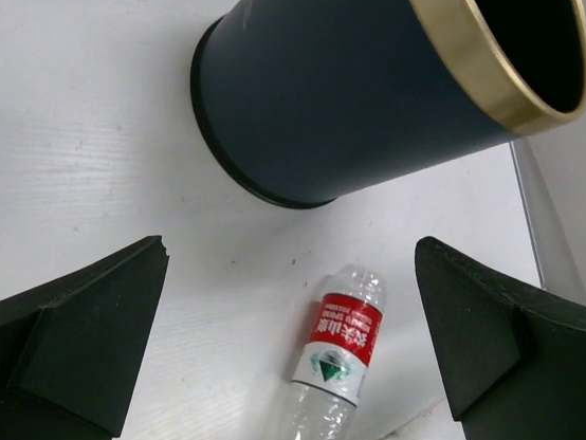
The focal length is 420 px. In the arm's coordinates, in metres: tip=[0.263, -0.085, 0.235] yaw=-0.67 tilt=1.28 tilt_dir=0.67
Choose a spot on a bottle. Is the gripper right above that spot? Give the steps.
Bottle: at (322, 399)
Where the gripper would land: (123, 291)
Gap right in the image ≈ 0.178 m
Gap up in the image ≈ -0.090 m
Image right, in the arm's axes = (cos(yaw), sin(yaw)) = (cos(-0.67), sin(-0.67)) = (0.784, -0.621)
Image up, in the arm's axes = (-sin(yaw), cos(yaw)) = (0.621, 0.784)
Move = gap right * image right + gap up * image up = 0.178 * (0.784, -0.621) + (-0.090) * (0.621, 0.784) = (0.084, -0.181) m
Goal = tip + move = (0.263, -0.085) + (0.084, -0.181) = (0.347, -0.266) m
Length of the move = sqrt(0.084^2 + (-0.181)^2) = 0.200 m
Lined up (within 0.02 m)? 0.200 >= 0.02, so no
